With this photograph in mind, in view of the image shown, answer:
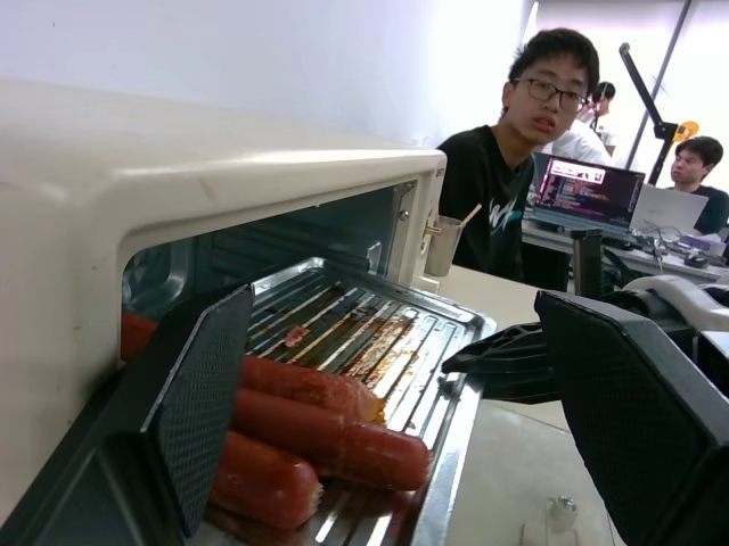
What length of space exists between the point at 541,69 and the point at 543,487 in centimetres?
87.5

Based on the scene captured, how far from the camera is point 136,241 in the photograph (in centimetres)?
8.7

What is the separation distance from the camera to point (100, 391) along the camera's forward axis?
0.224 ft

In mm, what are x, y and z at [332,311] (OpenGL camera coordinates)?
(-23, -27, -330)

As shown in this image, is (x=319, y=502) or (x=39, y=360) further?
(x=319, y=502)

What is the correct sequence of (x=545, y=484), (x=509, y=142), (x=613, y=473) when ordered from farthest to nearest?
(x=509, y=142), (x=545, y=484), (x=613, y=473)

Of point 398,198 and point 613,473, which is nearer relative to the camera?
point 613,473

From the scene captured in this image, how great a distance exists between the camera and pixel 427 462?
170 mm

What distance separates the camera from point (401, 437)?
0.171 meters

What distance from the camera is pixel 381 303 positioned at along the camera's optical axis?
36.0cm

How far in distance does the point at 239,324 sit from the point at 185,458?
0.035 metres

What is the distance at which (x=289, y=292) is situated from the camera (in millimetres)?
343

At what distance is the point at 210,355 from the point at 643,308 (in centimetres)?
21.4

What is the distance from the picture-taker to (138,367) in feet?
0.222

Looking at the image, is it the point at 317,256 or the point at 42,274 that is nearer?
the point at 42,274

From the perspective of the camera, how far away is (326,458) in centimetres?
16.9

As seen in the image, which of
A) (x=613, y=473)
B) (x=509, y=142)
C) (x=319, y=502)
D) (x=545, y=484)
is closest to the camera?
(x=613, y=473)

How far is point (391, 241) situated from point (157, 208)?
0.287 m

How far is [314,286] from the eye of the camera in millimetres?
366

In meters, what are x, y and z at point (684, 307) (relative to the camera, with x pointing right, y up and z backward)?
(0.150, -0.016, -0.208)

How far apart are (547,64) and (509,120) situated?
12.8 centimetres

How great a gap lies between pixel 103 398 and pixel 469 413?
17.6cm

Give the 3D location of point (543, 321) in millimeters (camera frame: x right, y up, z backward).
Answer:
(40, -10, -100)
